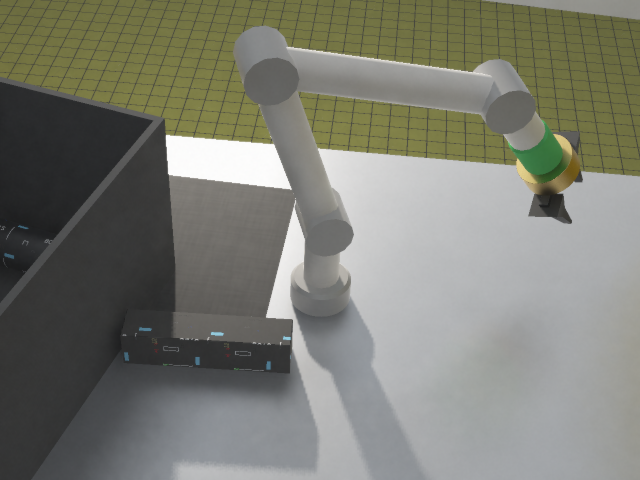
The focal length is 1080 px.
* **range to the box seen at (x=207, y=341):** 45 in
* **nearer of the surface at (x=203, y=111) and the surface at (x=13, y=185):** The surface at (x=13, y=185)
* **the surface at (x=534, y=188) depth value:** 47 in
* **range to the surface at (x=33, y=157):** 49 in
* **the surface at (x=158, y=441) depth from viewpoint:** 43 in
